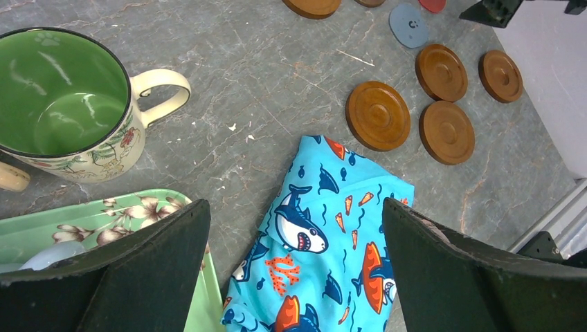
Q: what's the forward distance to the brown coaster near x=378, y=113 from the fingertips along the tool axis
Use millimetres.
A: The brown coaster near x=378, y=113: 265 millimetres.
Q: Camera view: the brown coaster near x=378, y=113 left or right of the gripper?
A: Pretty sure it's right.
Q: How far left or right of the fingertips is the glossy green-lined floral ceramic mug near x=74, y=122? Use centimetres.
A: From here, 22.6 centimetres to the left.
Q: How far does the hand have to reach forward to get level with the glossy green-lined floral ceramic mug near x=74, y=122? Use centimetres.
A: The glossy green-lined floral ceramic mug near x=74, y=122: 14.8 centimetres.
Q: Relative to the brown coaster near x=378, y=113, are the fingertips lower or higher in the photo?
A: In the photo, the fingertips appear lower than the brown coaster near x=378, y=113.
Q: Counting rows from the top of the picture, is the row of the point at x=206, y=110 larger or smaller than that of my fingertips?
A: The row number is smaller for the point at x=206, y=110.
